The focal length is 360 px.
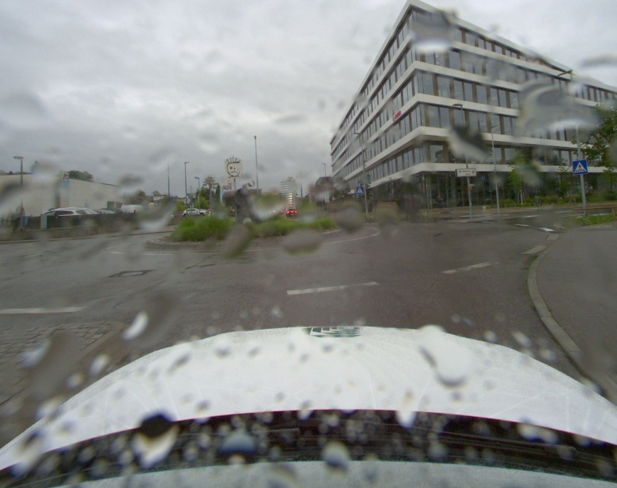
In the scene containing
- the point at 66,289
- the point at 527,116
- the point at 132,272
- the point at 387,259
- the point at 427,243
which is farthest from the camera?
the point at 527,116

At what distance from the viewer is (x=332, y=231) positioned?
637 inches

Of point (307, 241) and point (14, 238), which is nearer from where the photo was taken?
point (307, 241)

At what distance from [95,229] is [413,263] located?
2757cm

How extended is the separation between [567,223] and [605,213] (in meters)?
5.92

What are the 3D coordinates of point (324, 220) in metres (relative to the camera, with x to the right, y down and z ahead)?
(0.82, -1.19, 17.60)

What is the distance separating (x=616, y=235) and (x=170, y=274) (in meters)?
11.8

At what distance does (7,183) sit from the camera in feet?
152

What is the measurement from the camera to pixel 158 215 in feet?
137

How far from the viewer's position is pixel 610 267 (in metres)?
5.85

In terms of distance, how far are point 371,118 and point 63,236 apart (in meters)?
55.7

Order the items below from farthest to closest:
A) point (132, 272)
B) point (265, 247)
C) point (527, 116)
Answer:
point (527, 116)
point (265, 247)
point (132, 272)

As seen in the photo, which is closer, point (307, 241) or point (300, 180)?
point (307, 241)

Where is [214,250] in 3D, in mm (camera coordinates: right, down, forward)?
(-3284, 178, 13056)

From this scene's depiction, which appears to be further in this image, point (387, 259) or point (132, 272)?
point (132, 272)

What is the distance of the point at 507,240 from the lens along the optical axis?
35.9 feet

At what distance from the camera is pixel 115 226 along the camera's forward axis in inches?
1243

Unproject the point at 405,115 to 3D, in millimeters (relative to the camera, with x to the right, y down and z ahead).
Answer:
(13925, -18170, 49266)

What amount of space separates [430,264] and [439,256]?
117 cm

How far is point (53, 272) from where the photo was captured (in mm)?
9775

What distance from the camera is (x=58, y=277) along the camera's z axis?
884cm

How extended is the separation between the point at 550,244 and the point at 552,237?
61.6 inches

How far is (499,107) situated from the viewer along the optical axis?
50.3 m
